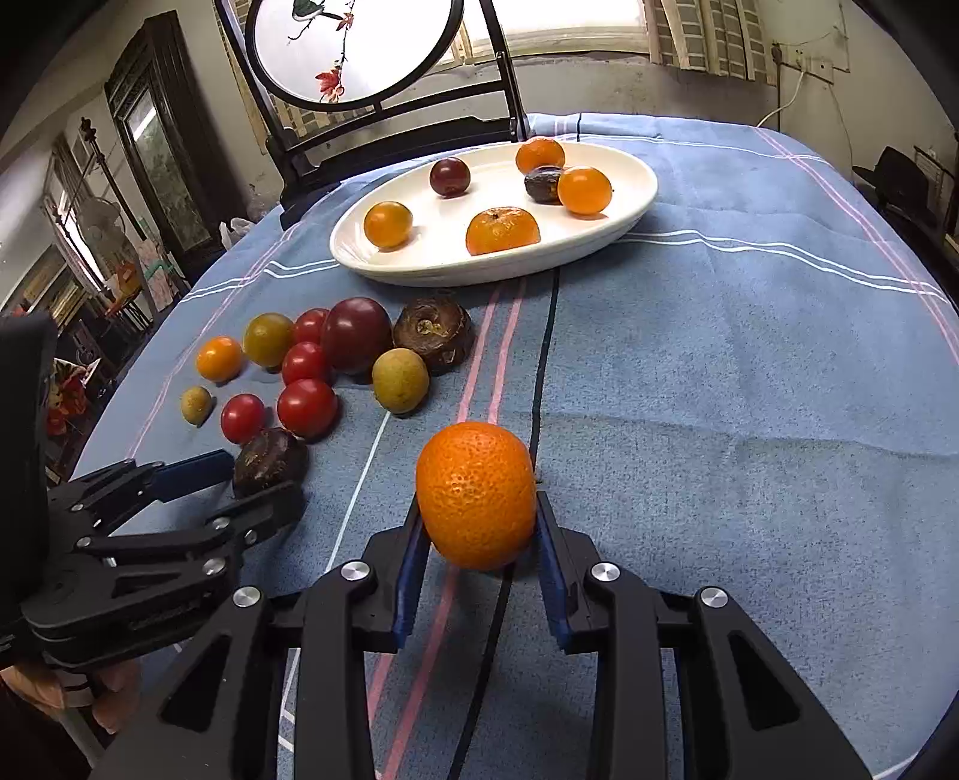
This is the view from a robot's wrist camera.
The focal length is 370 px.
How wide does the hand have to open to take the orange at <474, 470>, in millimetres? Roughly 32 millimetres.
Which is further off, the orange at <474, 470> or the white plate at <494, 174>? The white plate.
